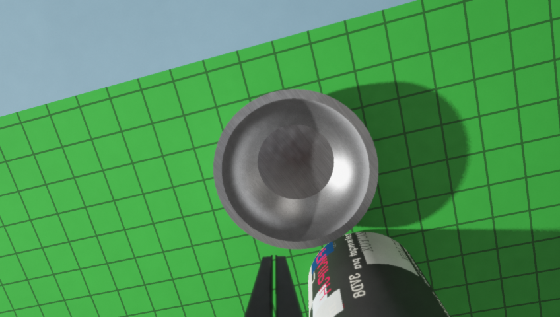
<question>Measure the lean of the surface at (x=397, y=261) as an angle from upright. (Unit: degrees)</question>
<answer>approx. 0 degrees</answer>
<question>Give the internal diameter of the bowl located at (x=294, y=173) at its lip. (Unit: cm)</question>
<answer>approx. 8.3 cm</answer>
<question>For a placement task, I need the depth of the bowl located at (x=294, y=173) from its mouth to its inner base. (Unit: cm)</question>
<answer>approx. 2.7 cm</answer>
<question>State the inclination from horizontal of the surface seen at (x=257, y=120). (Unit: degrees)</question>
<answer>approx. 52 degrees</answer>
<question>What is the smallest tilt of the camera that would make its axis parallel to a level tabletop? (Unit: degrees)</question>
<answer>approx. 77 degrees</answer>
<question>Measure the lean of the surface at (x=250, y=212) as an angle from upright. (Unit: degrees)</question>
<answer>approx. 23 degrees</answer>
